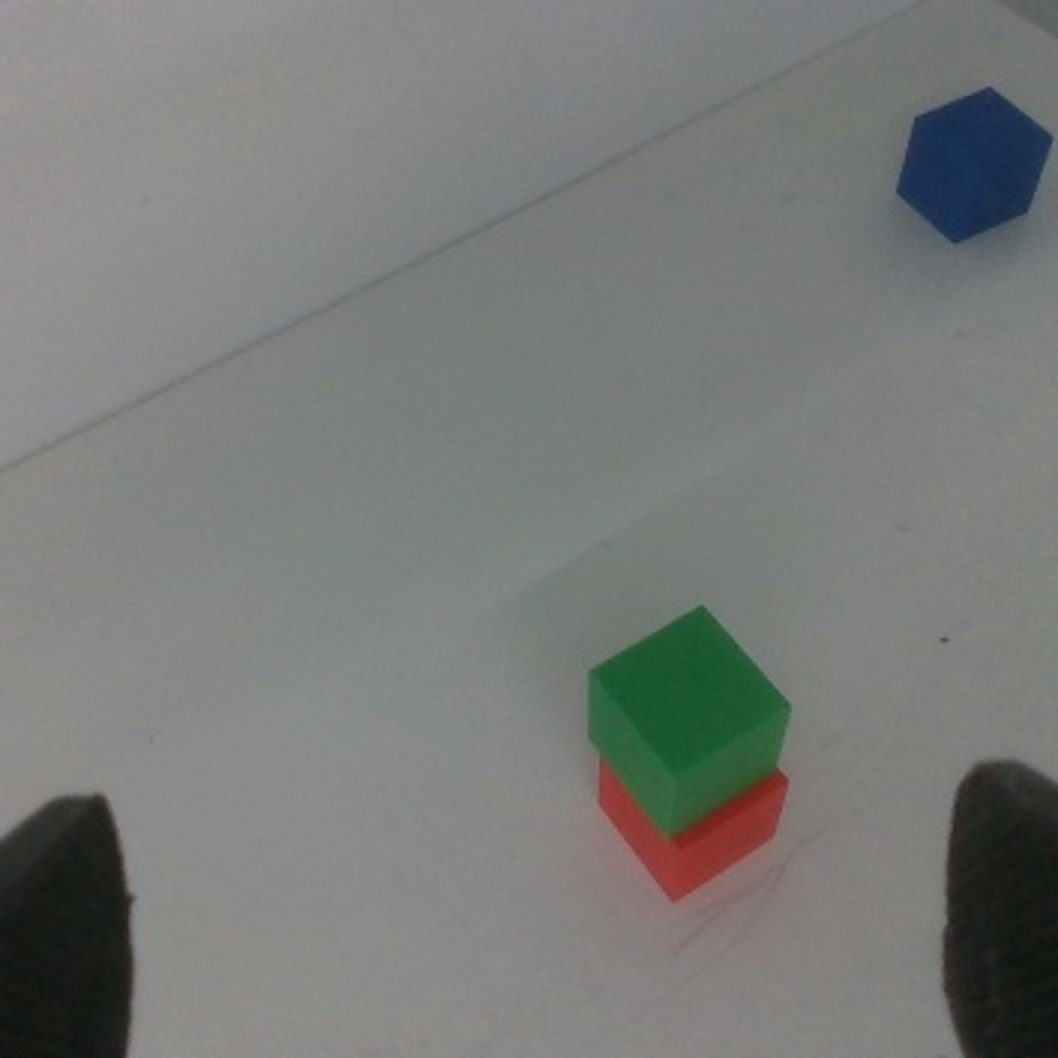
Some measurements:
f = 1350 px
Width-wise, the blue cube near (x=978, y=145) comes in at 78 mm.
Relative to the camera, the blue cube near (x=978, y=145) sits at a depth of 709 mm.
